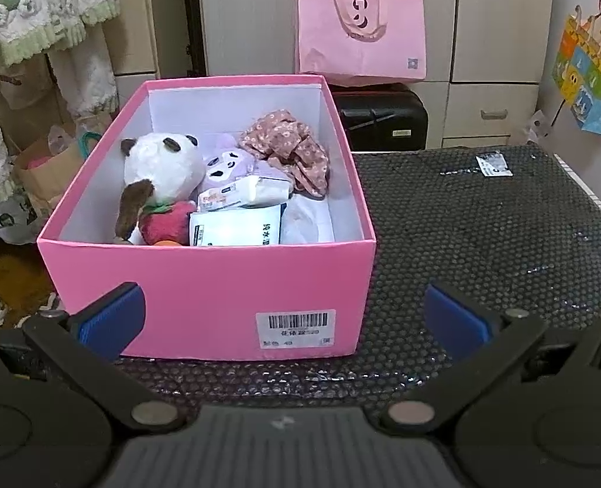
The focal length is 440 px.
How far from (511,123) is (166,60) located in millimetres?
1117

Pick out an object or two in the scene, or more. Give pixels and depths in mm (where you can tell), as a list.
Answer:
- black bubble-wrap mat (480,233): 415 mm
- pink box (210,292): 255 mm
- white panda plush (161,169): 365 mm
- floral cloth (289,148): 431 mm
- purple plush (225,169)

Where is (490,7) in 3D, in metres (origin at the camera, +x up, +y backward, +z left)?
(0.647, -1.026, -0.550)

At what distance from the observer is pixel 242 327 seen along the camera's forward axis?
27.7 centimetres

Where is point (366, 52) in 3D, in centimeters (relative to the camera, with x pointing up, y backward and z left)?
(44.7, -95.5, -15.9)

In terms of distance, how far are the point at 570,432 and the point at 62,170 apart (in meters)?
1.138

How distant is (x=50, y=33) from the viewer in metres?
0.757

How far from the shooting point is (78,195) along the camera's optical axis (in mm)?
285

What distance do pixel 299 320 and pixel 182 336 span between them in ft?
0.260

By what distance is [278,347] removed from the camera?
29.1cm

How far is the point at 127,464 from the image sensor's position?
4.8cm

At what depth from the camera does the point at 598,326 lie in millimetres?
81

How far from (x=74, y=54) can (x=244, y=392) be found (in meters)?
1.102

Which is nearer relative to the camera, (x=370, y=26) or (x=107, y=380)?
(x=107, y=380)

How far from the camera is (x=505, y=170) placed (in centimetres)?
49.7

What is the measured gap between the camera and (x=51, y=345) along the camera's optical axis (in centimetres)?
7.8

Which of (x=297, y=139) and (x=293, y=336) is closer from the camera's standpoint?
(x=293, y=336)

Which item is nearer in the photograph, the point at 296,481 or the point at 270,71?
the point at 296,481
